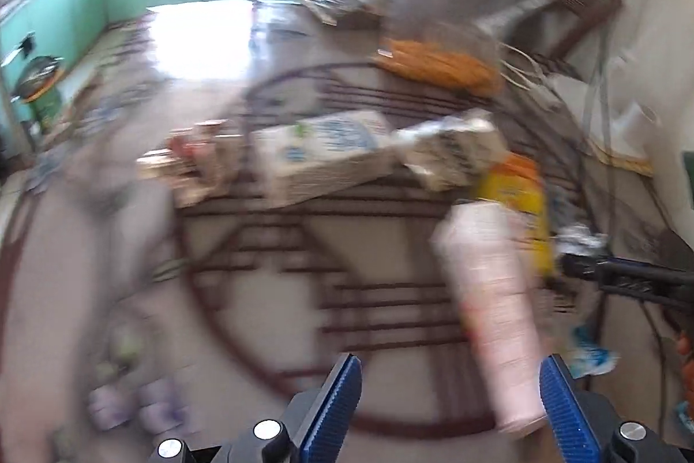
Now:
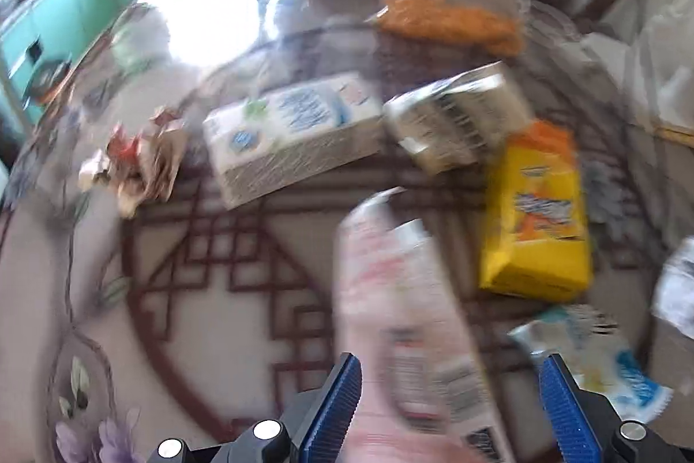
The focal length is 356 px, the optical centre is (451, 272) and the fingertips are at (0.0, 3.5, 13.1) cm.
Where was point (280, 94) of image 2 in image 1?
[318, 121]
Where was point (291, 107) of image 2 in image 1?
[327, 132]
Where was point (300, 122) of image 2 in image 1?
[337, 145]
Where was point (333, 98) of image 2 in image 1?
[362, 128]
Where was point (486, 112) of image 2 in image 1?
[476, 146]
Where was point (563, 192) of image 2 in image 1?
[531, 208]
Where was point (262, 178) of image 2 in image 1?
[307, 185]
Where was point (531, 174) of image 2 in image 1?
[507, 194]
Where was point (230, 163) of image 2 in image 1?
[283, 171]
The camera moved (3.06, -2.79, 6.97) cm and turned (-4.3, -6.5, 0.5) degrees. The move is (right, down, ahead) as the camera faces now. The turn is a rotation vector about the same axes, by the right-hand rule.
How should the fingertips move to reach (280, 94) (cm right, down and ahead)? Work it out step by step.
In image 1: (318, 121)
Lens distortion: too large to triangulate
Estimated depth ≈ 18.9 cm
Right of the camera ≈ -11.1 cm
Down from the camera ≈ -11.5 cm
From the fingertips = (right, down, depth) - fingertips = (-11.1, -11.5, 18.9) - (0.0, 3.5, 13.1) = (-11.1, -15.0, 5.8) cm
Between the fingers? no
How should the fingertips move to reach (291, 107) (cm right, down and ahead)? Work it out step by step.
In image 1: (327, 132)
Lens distortion: too large to triangulate
Estimated depth ≈ 18.8 cm
Right of the camera ≈ -10.0 cm
Down from the camera ≈ -10.3 cm
From the fingertips = (right, down, depth) - fingertips = (-10.0, -10.3, 18.8) - (0.0, 3.5, 13.1) = (-10.0, -13.8, 5.7) cm
Between the fingers? no
